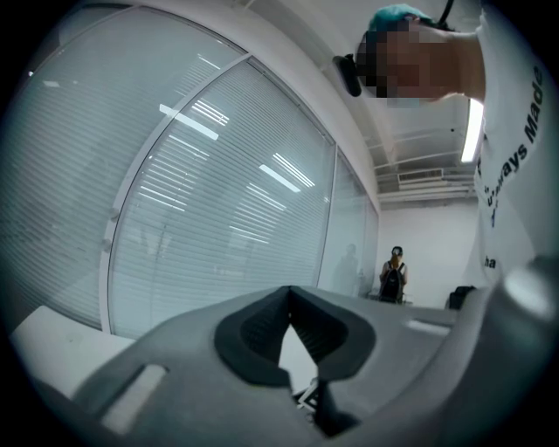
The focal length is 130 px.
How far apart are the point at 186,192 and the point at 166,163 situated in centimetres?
17.1

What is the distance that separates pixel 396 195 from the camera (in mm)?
2802

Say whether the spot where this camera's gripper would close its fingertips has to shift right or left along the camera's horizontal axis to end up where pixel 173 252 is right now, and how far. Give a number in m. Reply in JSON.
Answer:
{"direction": "left", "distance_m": 0.509}

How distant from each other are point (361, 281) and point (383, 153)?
319.1 centimetres

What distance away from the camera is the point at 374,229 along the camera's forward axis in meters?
2.778

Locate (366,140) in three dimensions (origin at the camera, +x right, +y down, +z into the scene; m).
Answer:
(2.057, -2.003, 2.543)

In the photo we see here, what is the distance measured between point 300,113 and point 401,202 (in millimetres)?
3966

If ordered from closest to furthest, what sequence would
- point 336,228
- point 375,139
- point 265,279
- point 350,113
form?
point 265,279
point 336,228
point 350,113
point 375,139

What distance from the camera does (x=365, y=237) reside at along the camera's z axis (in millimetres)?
2254

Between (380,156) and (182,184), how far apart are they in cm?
420.8

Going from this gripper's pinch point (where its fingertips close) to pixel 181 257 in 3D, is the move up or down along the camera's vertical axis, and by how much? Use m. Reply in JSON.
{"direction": "down", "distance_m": 0.114}

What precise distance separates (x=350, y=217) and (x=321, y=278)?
1.001 m

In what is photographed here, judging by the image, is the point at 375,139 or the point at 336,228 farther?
the point at 375,139

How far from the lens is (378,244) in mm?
3165

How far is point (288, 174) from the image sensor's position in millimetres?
990

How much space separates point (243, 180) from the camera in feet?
2.459

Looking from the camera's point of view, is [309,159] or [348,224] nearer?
[309,159]

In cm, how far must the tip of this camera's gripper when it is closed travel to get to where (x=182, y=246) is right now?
64.2

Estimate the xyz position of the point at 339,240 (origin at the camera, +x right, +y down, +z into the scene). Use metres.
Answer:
(0.696, 0.211, 1.493)

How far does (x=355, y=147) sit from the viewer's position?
2.015 meters

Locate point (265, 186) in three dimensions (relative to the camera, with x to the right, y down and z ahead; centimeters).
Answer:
(-10.0, -24.4, 85.5)

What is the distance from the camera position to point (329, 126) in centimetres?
138.9

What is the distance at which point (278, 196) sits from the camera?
0.919m

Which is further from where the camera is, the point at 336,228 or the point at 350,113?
the point at 350,113

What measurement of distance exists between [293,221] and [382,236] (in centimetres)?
354.6

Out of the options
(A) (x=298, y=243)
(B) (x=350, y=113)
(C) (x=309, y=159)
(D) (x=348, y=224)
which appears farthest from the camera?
(B) (x=350, y=113)

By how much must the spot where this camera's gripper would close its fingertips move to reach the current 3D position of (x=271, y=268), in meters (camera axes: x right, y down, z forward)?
(-0.075, 0.258, 0.760)
